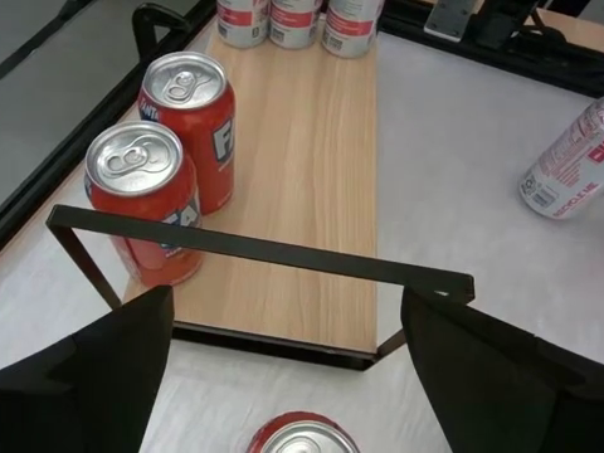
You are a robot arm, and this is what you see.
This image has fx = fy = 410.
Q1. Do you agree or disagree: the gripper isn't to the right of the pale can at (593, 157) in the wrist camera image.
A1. agree

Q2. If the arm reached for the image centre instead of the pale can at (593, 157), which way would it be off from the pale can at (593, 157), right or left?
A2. left

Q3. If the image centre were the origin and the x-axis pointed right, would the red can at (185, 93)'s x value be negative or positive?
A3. negative

